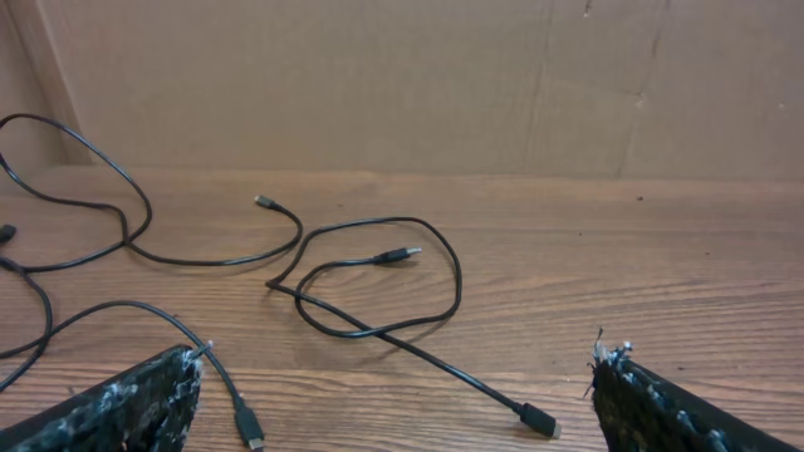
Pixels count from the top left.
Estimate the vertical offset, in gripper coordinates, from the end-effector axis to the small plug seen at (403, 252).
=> down by 13.6 cm
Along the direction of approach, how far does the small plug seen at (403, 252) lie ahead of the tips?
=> roughly 29.3 cm
